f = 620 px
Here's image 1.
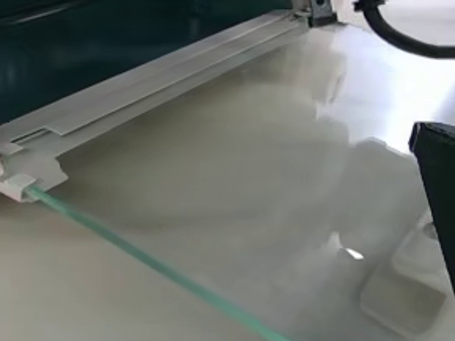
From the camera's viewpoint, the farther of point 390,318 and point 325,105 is point 325,105.
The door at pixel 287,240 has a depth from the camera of 26.9 cm.
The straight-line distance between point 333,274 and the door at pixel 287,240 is 2.4 cm.
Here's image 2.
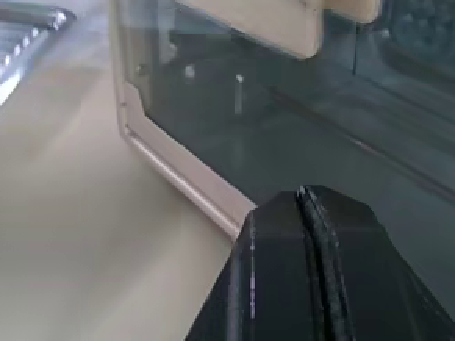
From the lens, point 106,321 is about 28.9 cm away.
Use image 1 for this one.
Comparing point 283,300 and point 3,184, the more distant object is point 283,300.
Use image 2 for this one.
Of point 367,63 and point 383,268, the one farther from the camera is point 367,63.
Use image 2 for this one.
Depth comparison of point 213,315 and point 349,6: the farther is point 349,6.
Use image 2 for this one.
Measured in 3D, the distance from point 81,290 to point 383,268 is 25.9 cm.
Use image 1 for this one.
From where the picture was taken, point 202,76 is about 27.8 cm away.
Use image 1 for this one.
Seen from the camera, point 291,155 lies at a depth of 32.6 cm.
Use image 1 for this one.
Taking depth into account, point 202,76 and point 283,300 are 10.4 cm apart.
